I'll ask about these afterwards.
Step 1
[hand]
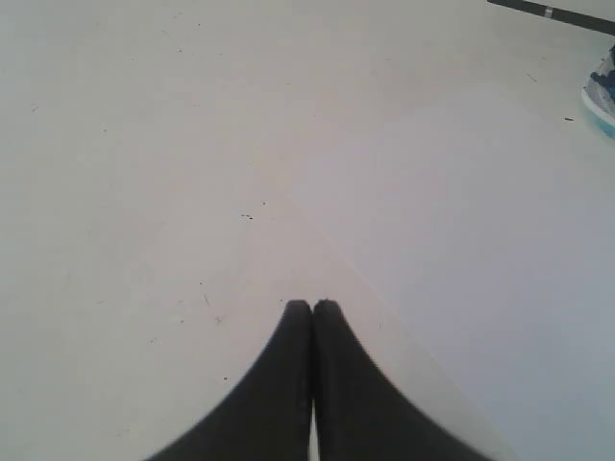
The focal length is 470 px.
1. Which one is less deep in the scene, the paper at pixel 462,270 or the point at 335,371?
point at 335,371
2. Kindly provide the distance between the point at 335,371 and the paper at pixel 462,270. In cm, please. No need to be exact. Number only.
20
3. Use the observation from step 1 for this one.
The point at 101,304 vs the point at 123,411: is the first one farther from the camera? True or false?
True
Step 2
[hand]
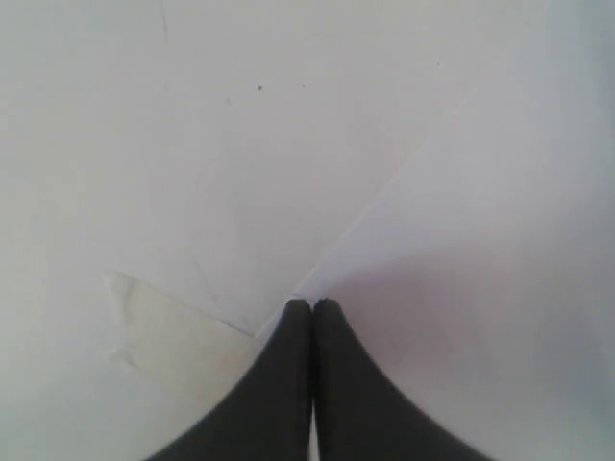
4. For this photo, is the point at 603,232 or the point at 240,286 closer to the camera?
point at 240,286
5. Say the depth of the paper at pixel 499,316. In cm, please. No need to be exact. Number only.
14
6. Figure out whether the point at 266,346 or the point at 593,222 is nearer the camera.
point at 266,346
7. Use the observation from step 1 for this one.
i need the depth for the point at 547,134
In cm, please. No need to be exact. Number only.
36
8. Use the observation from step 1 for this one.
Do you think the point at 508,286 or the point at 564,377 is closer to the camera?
point at 564,377
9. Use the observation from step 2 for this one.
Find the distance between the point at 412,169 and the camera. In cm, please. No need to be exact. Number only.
14
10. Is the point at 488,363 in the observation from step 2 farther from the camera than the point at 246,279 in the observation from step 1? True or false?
False
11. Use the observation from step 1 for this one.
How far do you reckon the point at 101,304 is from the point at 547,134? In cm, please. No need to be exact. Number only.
33
